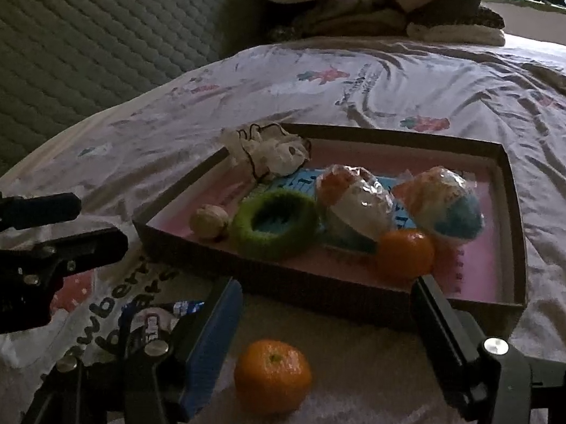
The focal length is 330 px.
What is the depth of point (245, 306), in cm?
21.3
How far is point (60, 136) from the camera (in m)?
0.553
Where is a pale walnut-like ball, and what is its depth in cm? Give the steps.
Position in the image: (210, 222)
Edge pixels: (201, 206), (218, 240)
Apparent size = sqrt((218 - 201)**2 + (240 - 206)**2) = 38 px
Physical size ~ 3.1 cm
Distance = focal length * physical size / apparent size = 330 * 3.1 / 38 = 26.9 cm
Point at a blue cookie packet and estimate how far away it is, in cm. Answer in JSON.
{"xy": [158, 318], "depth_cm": 17.4}
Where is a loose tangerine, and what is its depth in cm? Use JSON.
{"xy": [271, 377], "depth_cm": 14.1}
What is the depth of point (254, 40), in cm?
125.6
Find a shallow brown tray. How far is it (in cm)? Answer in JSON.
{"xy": [512, 191], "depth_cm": 25.5}
